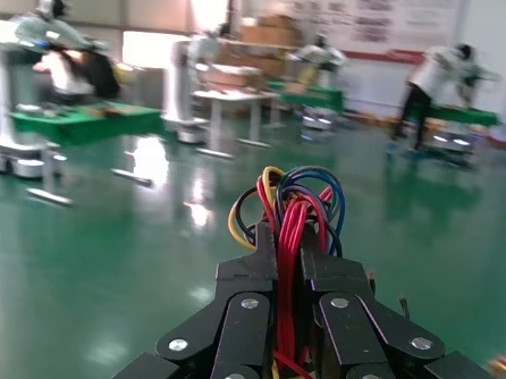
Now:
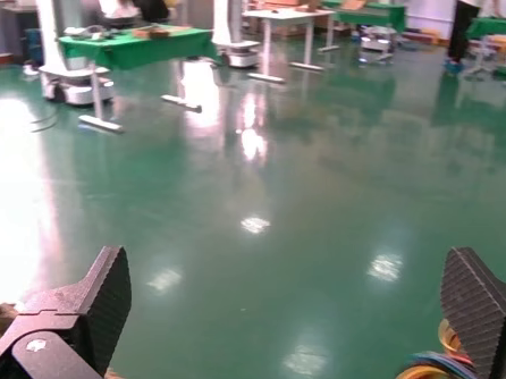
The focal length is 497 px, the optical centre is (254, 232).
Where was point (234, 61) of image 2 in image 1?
[183, 137]
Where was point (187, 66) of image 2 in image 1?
[138, 140]
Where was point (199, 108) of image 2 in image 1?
[149, 182]
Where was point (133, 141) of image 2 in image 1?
[82, 214]
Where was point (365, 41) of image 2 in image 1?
[307, 120]
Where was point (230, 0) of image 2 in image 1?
[180, 81]
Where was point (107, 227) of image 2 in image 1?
[53, 302]
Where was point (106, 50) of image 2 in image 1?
[59, 127]
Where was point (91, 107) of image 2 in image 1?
[39, 180]
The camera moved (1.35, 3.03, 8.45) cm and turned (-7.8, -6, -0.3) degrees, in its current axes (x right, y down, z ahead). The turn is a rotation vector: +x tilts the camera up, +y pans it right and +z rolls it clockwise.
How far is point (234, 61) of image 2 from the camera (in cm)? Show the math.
Match in image 1: (183, 137)
Lens distortion: small
Corrected for the turn = (183, 137) rotated by (7.8, 6, 0.3) degrees = (235, 66)
Shift in y = 66 - 61 = 5 px, too small to triangulate
Estimated depth ~ 641.7 cm
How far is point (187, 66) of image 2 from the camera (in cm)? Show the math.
Match in image 1: (138, 140)
Lens distortion: small
Corrected for the turn = (138, 140) rotated by (7.8, 6, 0.3) degrees = (189, 70)
Shift in y = 70 - 66 = 4 px, too small to triangulate
Estimated depth ~ 639.4 cm
